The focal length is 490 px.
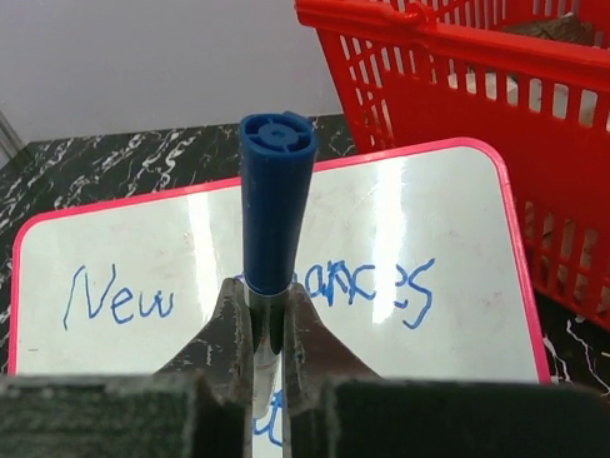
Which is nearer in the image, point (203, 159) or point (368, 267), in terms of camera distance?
point (368, 267)

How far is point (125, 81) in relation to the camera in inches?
31.03

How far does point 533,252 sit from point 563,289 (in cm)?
4.0

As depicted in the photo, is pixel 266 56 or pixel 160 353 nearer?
pixel 160 353

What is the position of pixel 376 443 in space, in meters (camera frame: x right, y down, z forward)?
(0.005, 0.016, 0.036)

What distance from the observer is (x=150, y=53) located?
29.17 inches

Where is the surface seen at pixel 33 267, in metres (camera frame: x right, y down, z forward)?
(-0.201, 0.028, 0.349)

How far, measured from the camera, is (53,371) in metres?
0.33

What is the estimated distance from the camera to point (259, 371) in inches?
5.47

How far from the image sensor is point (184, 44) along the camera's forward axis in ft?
2.36

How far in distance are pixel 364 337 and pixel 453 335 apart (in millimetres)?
49

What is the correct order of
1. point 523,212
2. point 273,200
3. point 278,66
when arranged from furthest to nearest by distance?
point 278,66 → point 523,212 → point 273,200

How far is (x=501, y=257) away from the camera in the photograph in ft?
0.92

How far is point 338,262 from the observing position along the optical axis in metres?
0.30

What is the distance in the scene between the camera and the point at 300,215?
8.8 centimetres

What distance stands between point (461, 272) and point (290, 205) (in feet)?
0.73

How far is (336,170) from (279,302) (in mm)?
207

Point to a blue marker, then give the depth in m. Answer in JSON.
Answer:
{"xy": [275, 197], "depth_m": 0.080}
